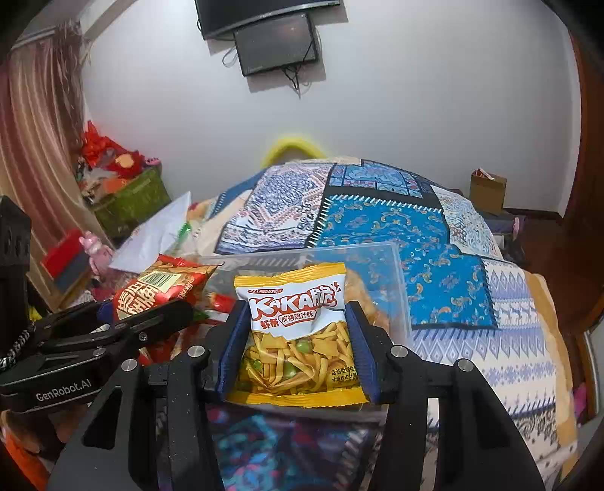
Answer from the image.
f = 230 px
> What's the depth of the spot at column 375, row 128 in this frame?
1062 mm.
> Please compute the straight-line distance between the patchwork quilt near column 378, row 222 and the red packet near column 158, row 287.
339 mm.
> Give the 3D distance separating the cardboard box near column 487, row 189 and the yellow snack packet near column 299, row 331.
1219 mm.
